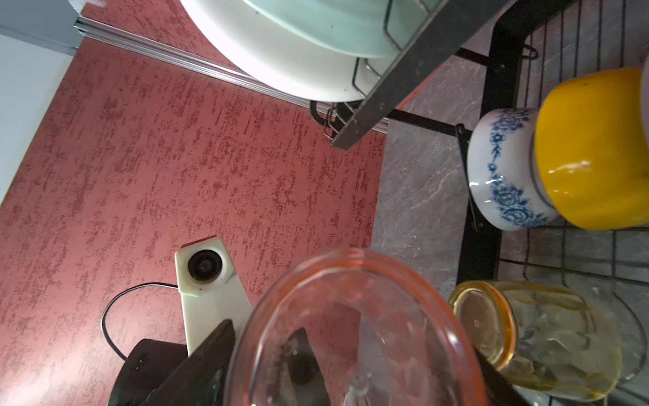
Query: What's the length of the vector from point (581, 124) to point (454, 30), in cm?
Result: 13.6
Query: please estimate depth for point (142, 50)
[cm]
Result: 71.9
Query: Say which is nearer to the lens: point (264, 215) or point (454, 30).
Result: point (454, 30)
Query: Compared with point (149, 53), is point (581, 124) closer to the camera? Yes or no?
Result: yes
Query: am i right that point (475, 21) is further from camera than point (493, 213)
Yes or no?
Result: no
